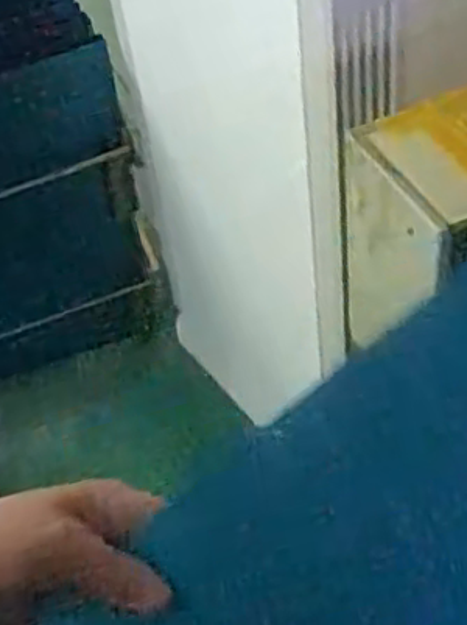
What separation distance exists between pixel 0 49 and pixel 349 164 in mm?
953

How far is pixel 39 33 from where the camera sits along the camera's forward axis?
154.3 cm

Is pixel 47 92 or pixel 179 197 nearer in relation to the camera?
pixel 47 92

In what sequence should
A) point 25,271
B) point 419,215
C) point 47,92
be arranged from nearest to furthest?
point 419,215
point 47,92
point 25,271

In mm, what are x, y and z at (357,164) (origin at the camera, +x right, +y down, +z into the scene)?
(103, -123, 760)

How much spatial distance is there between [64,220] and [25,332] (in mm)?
235

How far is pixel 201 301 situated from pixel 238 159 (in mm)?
299

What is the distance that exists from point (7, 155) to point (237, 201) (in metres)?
0.489

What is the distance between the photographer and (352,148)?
770 mm

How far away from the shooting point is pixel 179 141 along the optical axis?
72.12 inches

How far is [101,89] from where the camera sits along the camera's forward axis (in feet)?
5.008

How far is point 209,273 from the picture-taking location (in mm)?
1881

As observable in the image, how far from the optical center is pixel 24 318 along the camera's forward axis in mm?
1821

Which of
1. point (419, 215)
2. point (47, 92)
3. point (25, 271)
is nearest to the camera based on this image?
point (419, 215)

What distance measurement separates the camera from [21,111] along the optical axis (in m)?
1.533

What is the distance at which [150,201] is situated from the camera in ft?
6.010

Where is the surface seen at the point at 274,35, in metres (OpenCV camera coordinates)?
(0.077, -0.519, 1.681)

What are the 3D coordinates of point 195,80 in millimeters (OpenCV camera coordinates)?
(-75, -451, 1758)

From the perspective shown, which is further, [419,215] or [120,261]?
[120,261]

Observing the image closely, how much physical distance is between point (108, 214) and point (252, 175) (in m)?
0.298

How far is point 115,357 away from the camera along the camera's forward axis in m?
1.935

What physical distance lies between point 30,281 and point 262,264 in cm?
45.5
